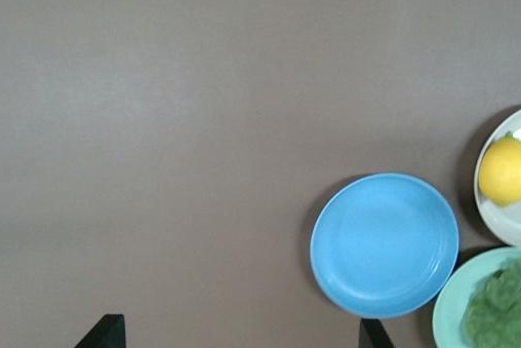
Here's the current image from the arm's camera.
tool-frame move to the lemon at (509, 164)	Right by 0.30 m, then up by 0.06 m, then forward by 0.32 m.
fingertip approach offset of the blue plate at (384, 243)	0.38 m.
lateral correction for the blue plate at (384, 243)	Right.
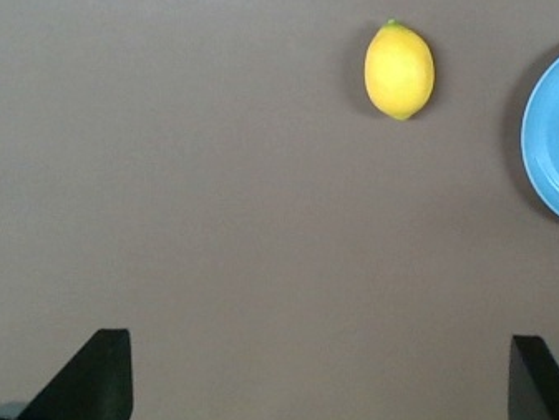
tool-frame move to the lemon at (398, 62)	Right by 0.04 m, then up by 0.08 m, then forward by 0.42 m.
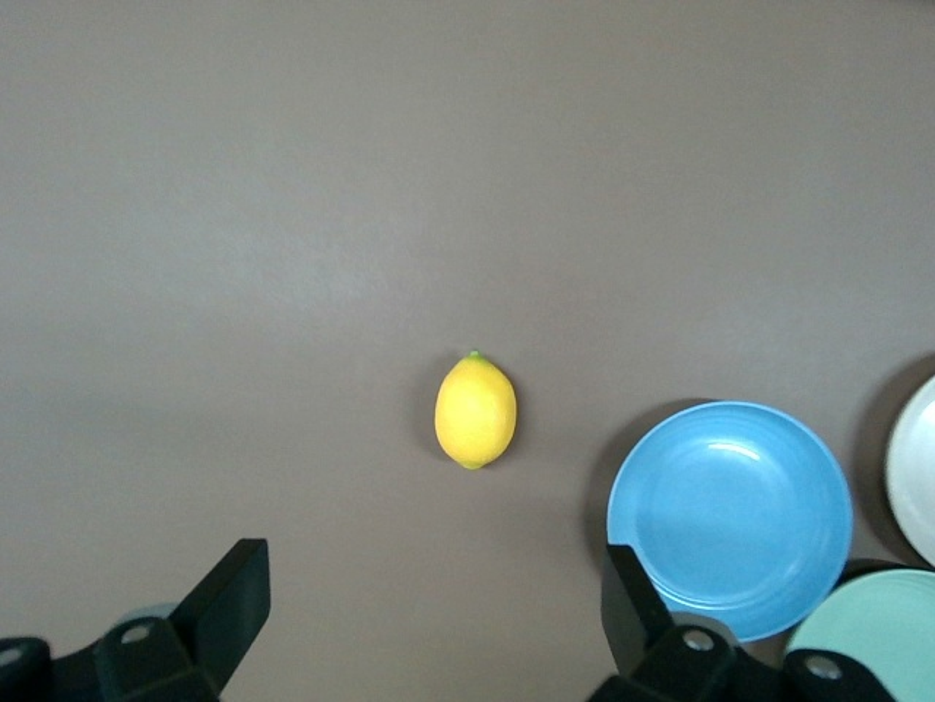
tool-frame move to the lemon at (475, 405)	Right by 0.01 m, then up by 0.00 m, then forward by 0.26 m.
